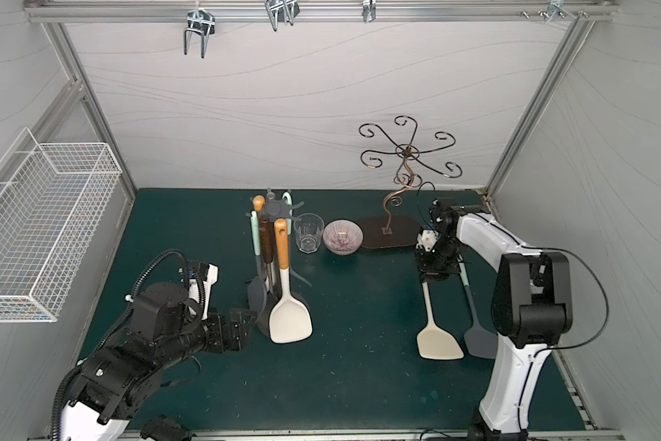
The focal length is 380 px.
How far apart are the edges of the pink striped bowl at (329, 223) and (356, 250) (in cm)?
11.0
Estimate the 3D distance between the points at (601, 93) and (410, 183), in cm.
44.9
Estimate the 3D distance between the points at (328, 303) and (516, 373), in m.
0.466
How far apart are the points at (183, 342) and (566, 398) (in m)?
0.842
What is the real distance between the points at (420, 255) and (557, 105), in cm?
53.5
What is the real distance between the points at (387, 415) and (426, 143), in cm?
62.2
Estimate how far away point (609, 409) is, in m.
0.819
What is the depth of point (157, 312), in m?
0.483
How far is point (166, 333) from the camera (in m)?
0.517
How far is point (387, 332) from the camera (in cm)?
93.4
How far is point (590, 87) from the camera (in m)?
0.860
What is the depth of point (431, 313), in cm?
92.2
